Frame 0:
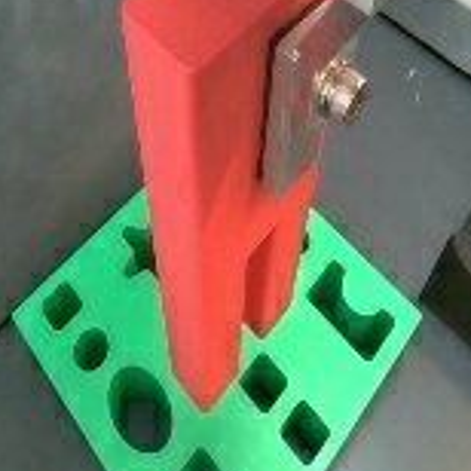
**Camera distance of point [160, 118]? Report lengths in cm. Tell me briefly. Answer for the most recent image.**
Point [160, 118] sits about 12.3 cm away.

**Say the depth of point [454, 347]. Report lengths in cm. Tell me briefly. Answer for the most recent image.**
The camera is 42.4 cm from point [454, 347].

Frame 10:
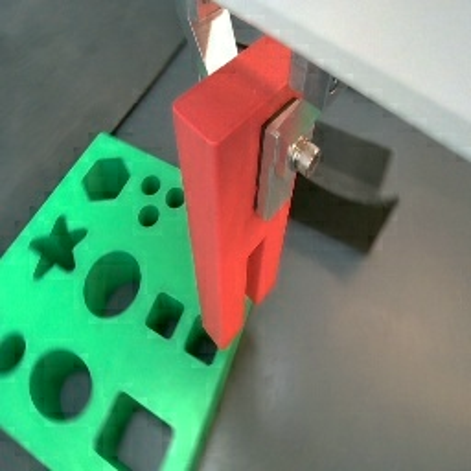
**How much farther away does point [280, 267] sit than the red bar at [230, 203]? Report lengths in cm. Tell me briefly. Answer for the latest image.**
Point [280, 267] sits 20.4 cm further back.

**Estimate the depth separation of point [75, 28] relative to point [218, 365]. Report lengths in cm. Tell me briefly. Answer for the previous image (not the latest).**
36.4 cm behind.

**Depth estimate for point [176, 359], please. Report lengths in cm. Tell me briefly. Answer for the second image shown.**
23.9 cm or so.

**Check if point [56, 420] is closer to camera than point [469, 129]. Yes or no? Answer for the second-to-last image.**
yes

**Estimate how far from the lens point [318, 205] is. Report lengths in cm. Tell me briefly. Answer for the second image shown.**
The depth is 32.5 cm.

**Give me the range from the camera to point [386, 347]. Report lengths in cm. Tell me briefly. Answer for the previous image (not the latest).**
36.8 cm from the camera.

